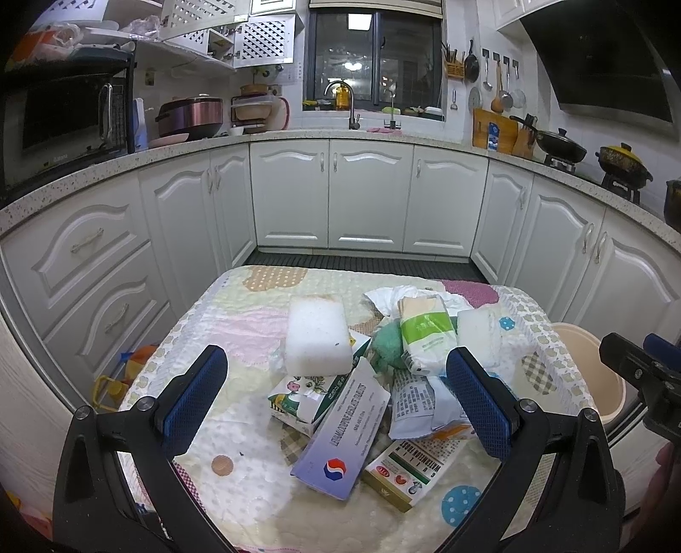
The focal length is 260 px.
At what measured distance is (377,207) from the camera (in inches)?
58.42

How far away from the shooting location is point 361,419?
201 millimetres

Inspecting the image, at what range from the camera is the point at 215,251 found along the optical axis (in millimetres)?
1076

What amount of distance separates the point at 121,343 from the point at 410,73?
2501mm

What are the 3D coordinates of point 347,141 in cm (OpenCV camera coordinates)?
(5.4, -74.7, 129.2)

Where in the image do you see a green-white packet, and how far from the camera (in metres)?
(426, 334), 0.237 metres

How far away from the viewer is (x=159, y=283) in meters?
0.69

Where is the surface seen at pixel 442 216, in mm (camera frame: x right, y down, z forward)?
(642, -379, 1486)

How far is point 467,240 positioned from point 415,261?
38.0cm

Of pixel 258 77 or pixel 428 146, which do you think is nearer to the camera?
pixel 428 146

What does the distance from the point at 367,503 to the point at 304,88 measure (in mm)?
2228

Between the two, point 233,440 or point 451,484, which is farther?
point 233,440

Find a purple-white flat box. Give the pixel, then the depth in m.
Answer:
(347,430), 0.189 m

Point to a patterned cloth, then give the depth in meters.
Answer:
[238,323], 0.348 meters

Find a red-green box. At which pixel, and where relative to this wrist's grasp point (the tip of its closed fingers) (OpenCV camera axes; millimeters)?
[415, 468], offset (62, 115, 30)

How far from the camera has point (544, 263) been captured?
0.85m

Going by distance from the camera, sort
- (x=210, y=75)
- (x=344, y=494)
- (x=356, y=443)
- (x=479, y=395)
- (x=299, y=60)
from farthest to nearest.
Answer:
(x=299, y=60), (x=210, y=75), (x=356, y=443), (x=344, y=494), (x=479, y=395)

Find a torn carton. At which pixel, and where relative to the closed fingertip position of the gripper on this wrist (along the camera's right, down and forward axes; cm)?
(304, 394), offset (-2.9, 6.7, 8.4)

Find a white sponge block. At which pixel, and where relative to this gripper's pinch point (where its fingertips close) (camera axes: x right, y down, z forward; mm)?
(317, 334), offset (-18, 16, 103)

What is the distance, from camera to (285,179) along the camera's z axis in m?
1.42

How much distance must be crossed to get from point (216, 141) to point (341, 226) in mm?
881

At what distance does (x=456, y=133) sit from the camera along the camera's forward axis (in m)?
1.71

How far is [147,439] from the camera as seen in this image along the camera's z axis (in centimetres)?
4.7
